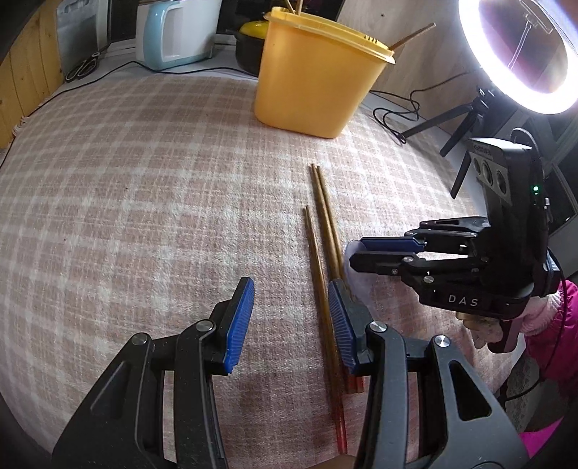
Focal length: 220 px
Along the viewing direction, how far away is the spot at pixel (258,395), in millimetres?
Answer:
119 mm.
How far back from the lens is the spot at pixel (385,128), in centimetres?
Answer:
The depth is 35.4 cm.
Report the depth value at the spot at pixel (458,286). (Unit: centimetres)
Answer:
Somewhere near 10.5 cm.
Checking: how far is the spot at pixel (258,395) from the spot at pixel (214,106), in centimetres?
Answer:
~31.1 cm
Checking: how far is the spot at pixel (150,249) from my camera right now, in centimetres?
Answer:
Looks like 14.6 cm.
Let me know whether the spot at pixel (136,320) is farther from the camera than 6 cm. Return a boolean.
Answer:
True
